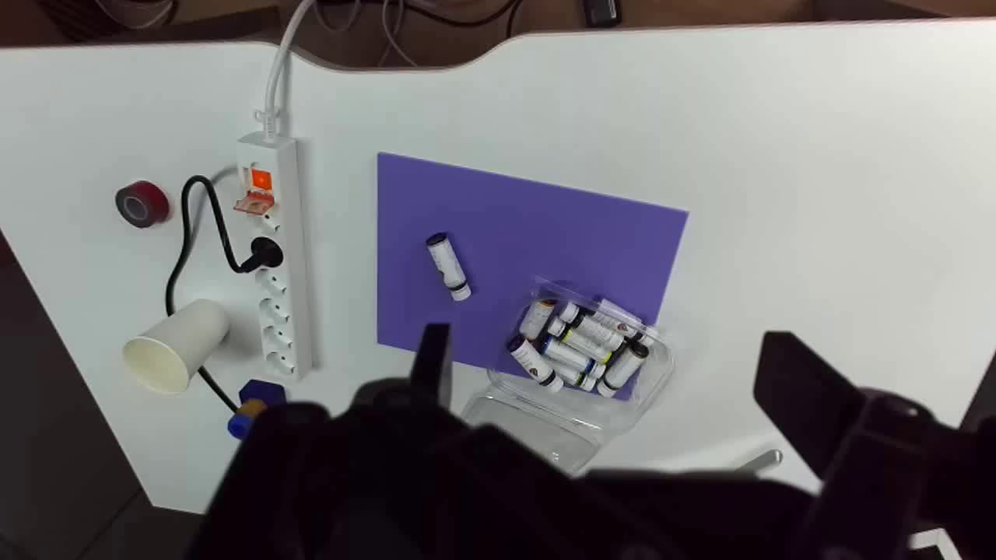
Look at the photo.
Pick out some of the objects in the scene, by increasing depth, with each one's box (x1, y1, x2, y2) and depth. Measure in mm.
1. white power strip: [237, 131, 313, 382], 606 mm
2. small white bottle: [592, 298, 644, 338], 622 mm
3. purple sheet: [377, 153, 687, 376], 625 mm
4. small white bottle: [426, 233, 472, 301], 627 mm
5. small white bottle: [519, 299, 556, 340], 637 mm
6. small white bottle: [559, 303, 625, 351], 638 mm
7. small white bottle: [547, 317, 612, 363], 646 mm
8. small white bottle: [597, 342, 649, 397], 651 mm
9. black power plug: [239, 236, 283, 273], 652 mm
10. small white bottle: [506, 335, 563, 393], 653 mm
11. small white bottle: [539, 337, 595, 371], 662 mm
12. red tape roll: [115, 180, 169, 229], 684 mm
13. small white bottle: [551, 361, 598, 391], 692 mm
14. white paper cup: [122, 299, 229, 394], 731 mm
15. clear plastic container: [462, 279, 675, 474], 756 mm
16. blue plastic part: [239, 380, 286, 408], 841 mm

